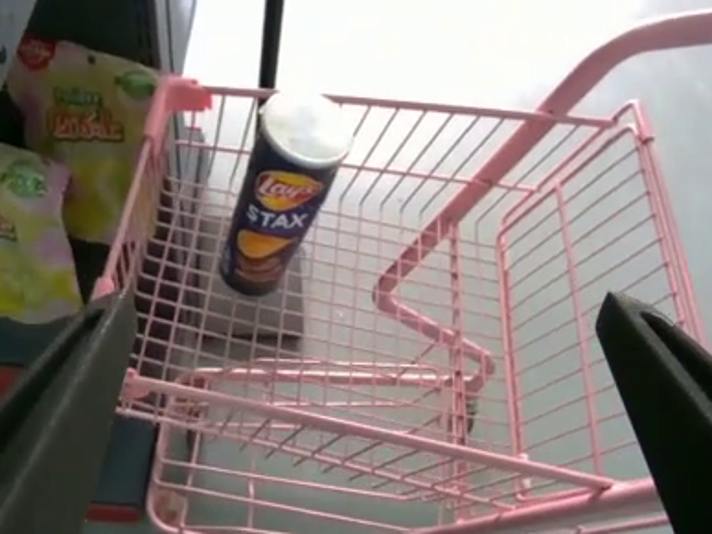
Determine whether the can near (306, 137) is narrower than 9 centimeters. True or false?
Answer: true
